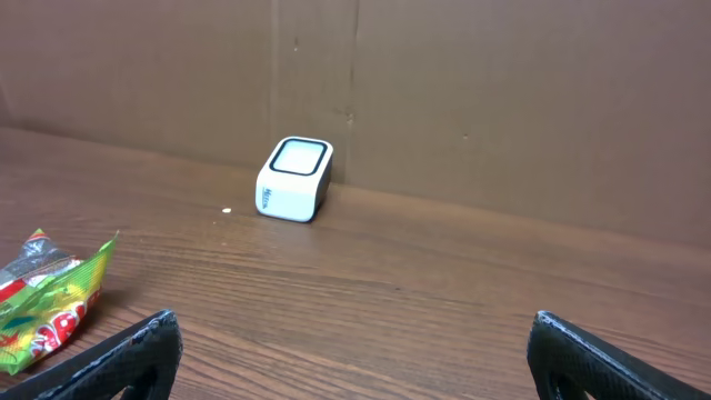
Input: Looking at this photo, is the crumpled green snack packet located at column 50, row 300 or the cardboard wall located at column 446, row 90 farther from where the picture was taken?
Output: the cardboard wall
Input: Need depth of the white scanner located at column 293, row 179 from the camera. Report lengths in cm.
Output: 51.0 cm
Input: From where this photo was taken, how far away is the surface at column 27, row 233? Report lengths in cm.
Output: 44.0 cm
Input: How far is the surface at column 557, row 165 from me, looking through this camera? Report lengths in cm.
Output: 56.7 cm
